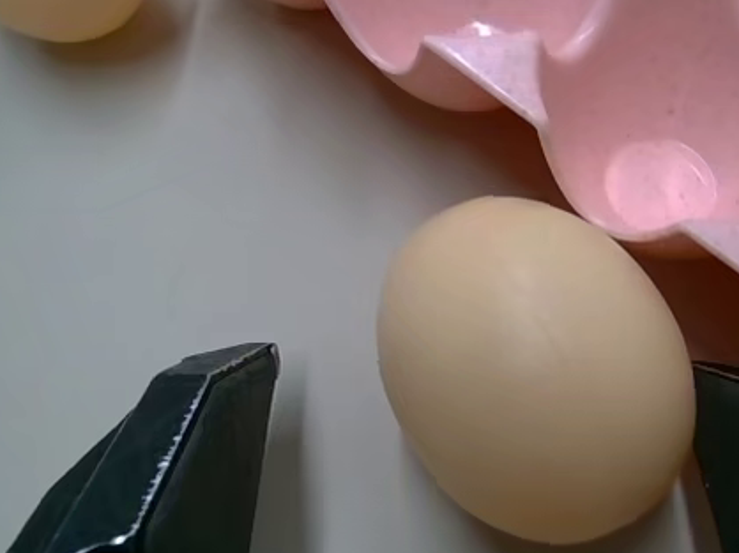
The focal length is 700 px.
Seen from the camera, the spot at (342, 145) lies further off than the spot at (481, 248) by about 49 millimeters.
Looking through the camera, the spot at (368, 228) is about 124 millimeters away.
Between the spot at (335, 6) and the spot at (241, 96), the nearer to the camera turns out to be the spot at (335, 6).
